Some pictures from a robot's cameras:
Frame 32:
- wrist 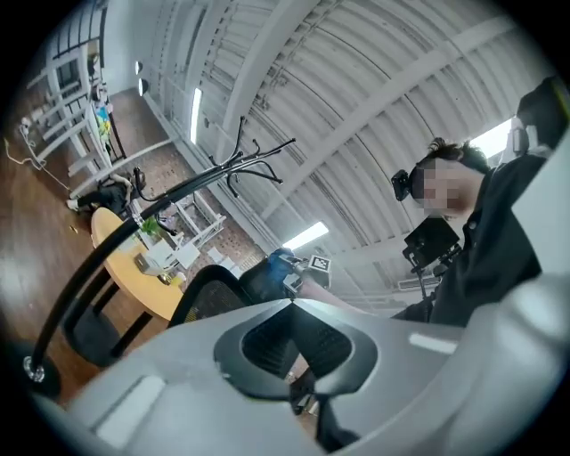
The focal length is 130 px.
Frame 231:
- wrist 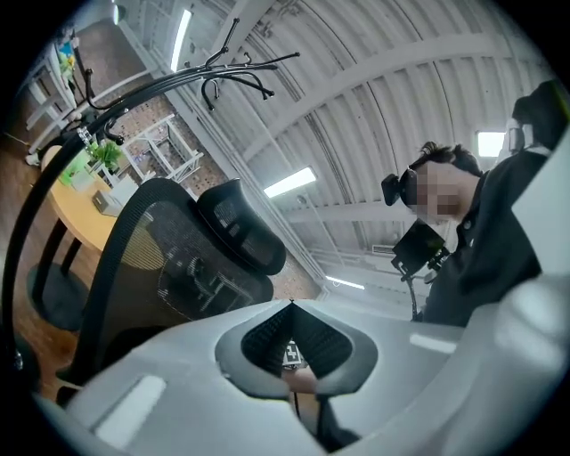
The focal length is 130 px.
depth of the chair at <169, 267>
0.7 feet.
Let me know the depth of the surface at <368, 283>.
11.5 feet.
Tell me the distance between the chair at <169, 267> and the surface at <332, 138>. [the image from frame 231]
6.8 feet.
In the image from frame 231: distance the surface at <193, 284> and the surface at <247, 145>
9.5 feet.
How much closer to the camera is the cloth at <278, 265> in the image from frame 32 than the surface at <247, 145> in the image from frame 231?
6.4 feet.
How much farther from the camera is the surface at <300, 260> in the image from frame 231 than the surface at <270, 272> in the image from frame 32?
11.2 feet.
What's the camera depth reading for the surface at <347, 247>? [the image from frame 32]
8.1 feet.
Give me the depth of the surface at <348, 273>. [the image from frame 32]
9.0 feet.
